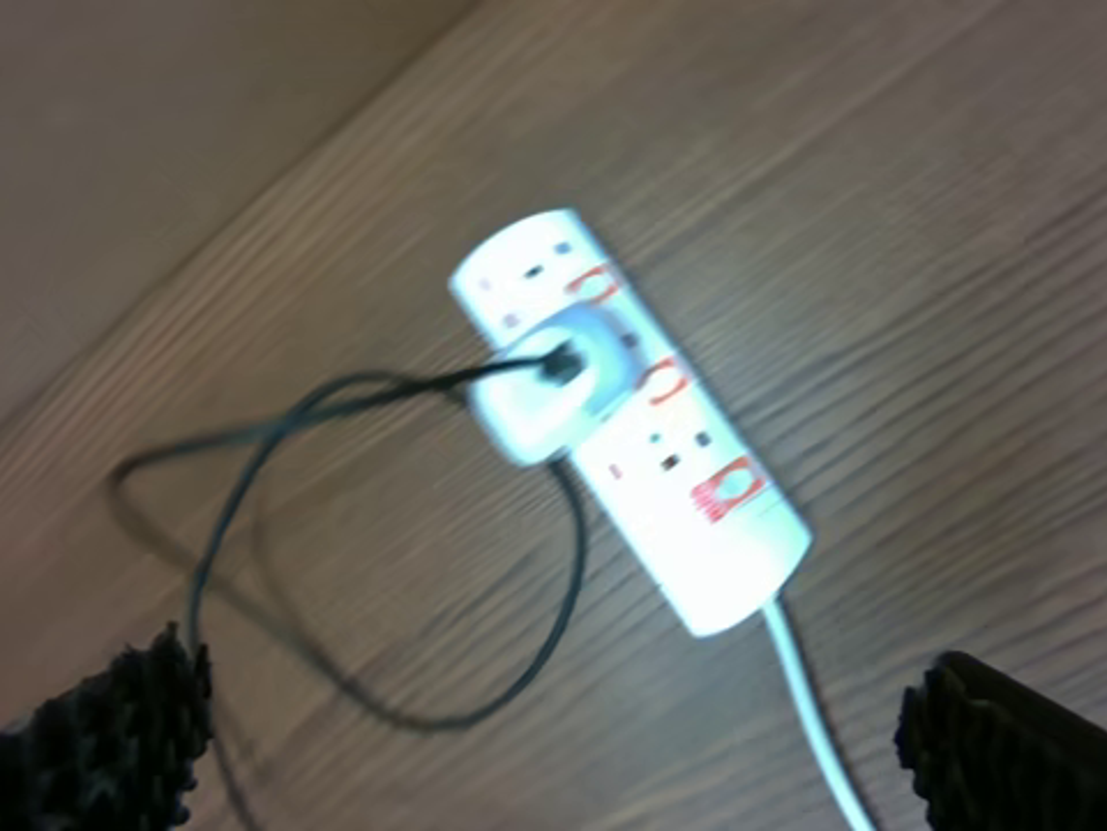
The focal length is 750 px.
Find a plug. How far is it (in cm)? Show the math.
Pixel: (543, 407)
Edges: (492, 435), (619, 336)
Span in pixels = √((619 - 492)² + (435 - 336)²) = 161 px
Physical span ≈ 7.1 cm
Depth = focal length · physical span / span in pixels = 750 · 7.1 / 161 = 33.1 cm
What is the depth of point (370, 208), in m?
0.41
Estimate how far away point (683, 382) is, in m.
0.33
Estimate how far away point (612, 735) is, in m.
0.36
